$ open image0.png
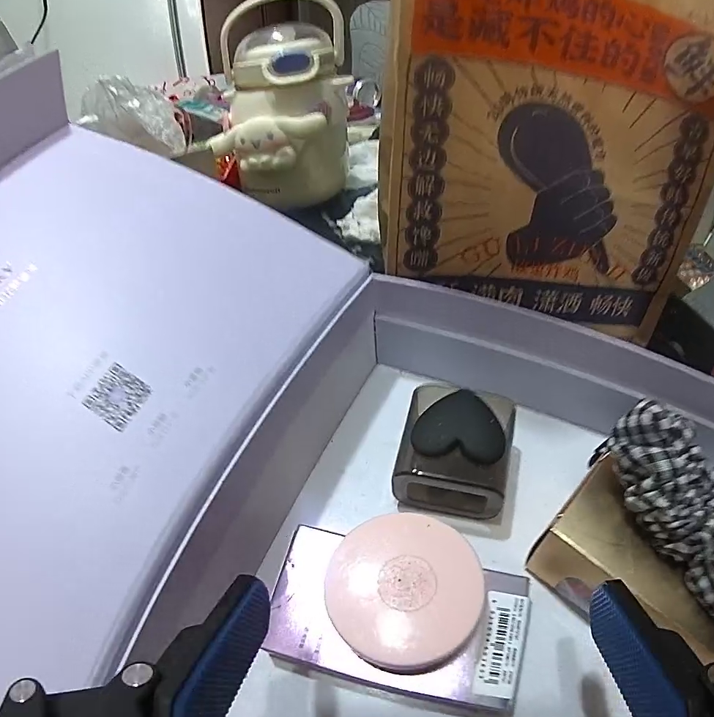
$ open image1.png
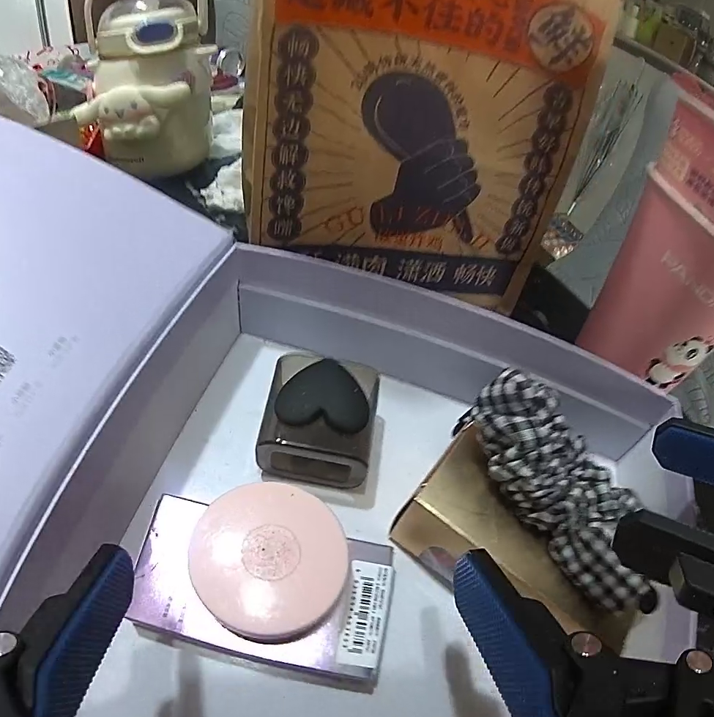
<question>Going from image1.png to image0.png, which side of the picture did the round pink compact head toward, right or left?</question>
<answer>Right.</answer>
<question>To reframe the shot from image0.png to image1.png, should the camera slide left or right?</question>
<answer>Right.</answer>
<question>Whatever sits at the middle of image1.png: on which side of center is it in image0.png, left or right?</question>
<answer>Right.</answer>
